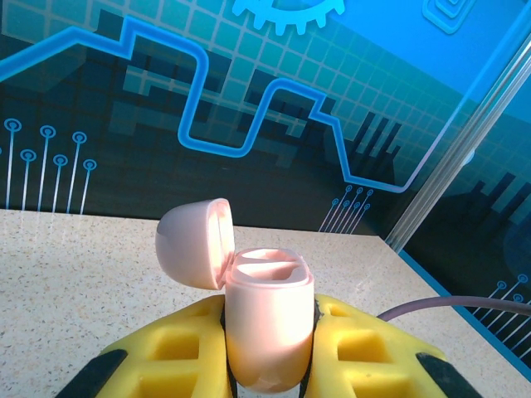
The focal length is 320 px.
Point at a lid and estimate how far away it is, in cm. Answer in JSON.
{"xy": [194, 240], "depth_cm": 8.5}
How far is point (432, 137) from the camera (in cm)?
75.7
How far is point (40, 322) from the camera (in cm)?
33.4
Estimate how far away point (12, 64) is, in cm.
37.1
